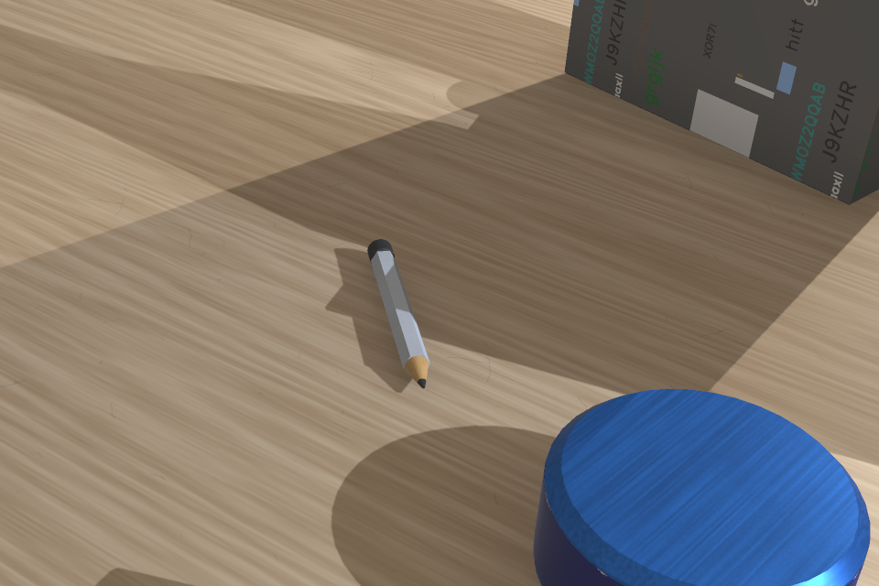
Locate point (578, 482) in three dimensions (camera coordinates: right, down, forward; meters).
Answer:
(0.036, 0.049, 0.316)

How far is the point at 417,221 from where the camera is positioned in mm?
491

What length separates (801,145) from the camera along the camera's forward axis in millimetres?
534

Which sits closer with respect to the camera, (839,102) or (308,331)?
(308,331)

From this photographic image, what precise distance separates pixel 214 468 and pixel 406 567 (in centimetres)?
6.8

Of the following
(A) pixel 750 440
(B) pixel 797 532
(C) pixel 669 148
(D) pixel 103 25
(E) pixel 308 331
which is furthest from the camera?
(D) pixel 103 25

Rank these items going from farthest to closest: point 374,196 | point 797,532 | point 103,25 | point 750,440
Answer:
point 103,25
point 374,196
point 750,440
point 797,532

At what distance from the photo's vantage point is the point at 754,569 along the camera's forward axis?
0.965 ft

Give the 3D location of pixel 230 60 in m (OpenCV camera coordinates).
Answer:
(-0.105, -0.116, 0.611)

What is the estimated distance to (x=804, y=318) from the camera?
1.480ft

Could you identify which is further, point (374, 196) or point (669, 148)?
point (669, 148)

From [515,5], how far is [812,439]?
42.5 centimetres

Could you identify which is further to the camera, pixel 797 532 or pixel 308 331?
pixel 308 331

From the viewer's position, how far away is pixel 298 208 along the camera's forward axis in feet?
1.619

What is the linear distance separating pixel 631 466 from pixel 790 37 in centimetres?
27.0

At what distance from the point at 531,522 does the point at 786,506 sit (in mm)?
74

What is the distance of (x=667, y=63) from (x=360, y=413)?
27.1cm

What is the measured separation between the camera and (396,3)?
0.694m

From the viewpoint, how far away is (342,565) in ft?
1.095

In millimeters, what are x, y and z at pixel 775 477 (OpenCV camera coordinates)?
(89, 49, 323)

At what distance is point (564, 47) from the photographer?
656 millimetres

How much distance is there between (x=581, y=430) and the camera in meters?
0.333

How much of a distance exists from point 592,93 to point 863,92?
0.144 metres
